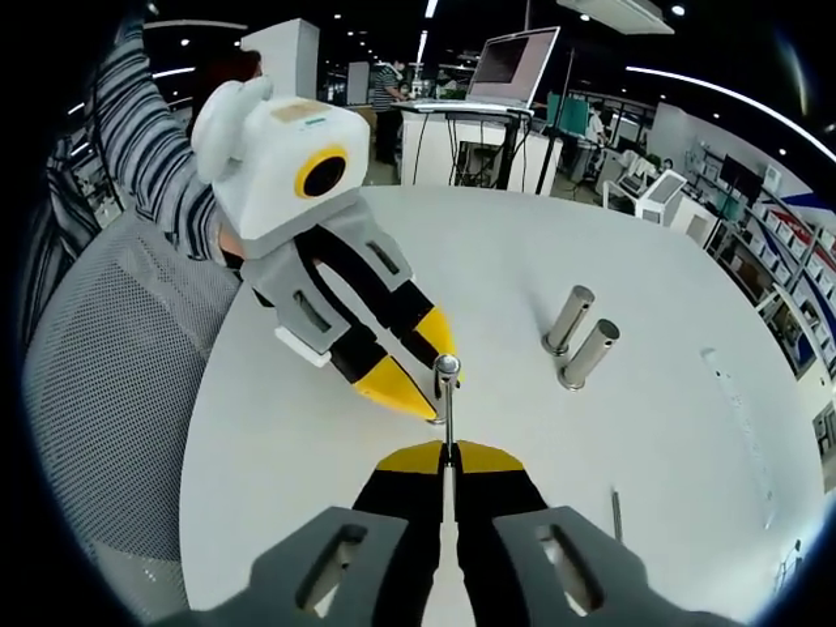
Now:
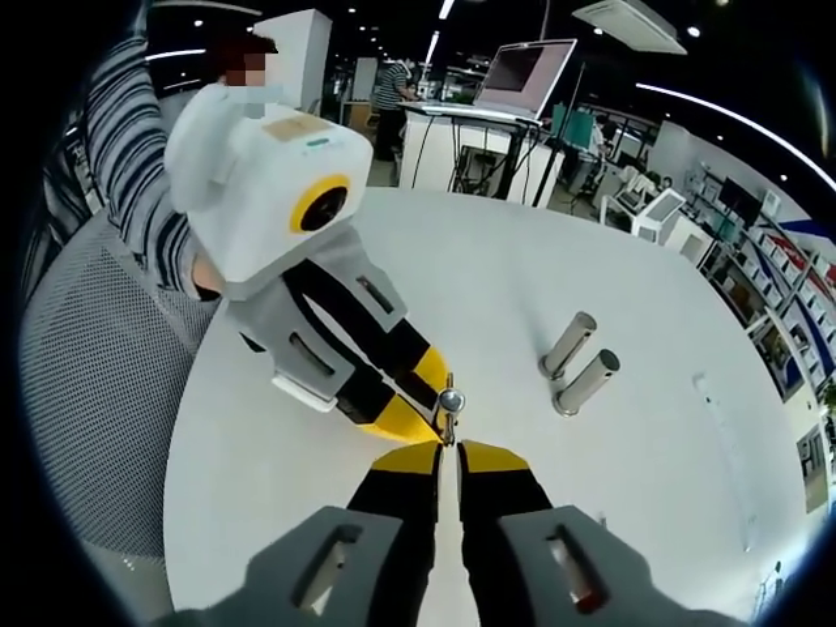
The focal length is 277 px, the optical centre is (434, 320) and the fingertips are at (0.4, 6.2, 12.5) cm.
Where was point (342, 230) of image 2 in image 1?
[352, 201]
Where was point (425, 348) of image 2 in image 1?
[428, 308]
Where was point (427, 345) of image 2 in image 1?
[431, 306]
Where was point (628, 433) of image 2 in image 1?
[636, 404]
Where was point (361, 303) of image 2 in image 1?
[368, 265]
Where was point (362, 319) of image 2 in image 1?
[369, 279]
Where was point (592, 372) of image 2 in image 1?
[593, 343]
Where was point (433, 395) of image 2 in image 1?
[432, 354]
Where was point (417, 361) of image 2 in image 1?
[419, 319]
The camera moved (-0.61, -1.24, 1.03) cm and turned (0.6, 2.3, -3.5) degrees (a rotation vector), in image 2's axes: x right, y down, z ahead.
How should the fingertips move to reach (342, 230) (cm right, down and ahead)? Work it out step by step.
Same point in image 1: (352, 201)
Lens distortion: too large to triangulate
Depth ~ 13.7 cm
Right of the camera ~ -4.9 cm
Down from the camera ~ -4.8 cm
From the fingertips = (right, down, depth) - fingertips = (-4.9, -4.8, 13.7) - (0.4, 6.2, 12.5) = (-5.3, -11.0, 1.2) cm
If I closed now, would that point be between the fingertips? no
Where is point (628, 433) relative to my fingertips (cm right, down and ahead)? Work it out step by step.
Same point in image 1: (636, 404)
Lens distortion: too large to triangulate
Depth ~ 19.1 cm
Right of the camera ~ 17.7 cm
Down from the camera ~ 10.3 cm
From the fingertips = (right, down, depth) - fingertips = (17.7, 10.3, 19.1) - (0.4, 6.2, 12.5) = (17.3, 4.1, 6.6) cm
If I closed now, would that point be between the fingertips? no
